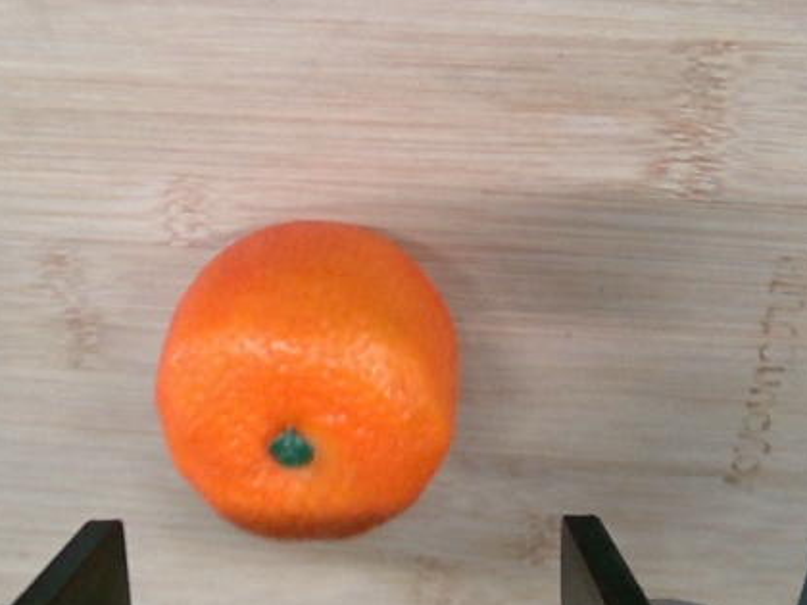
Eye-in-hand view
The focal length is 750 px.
**If this picture were projected onto a translucent screen, which side would the board at x=544, y=104 be on for someone watching from behind it: right or left?**
Left.

**If the camera wanted to lean toward the board at x=544, y=104, which way would it lean, left or right?**
Right.

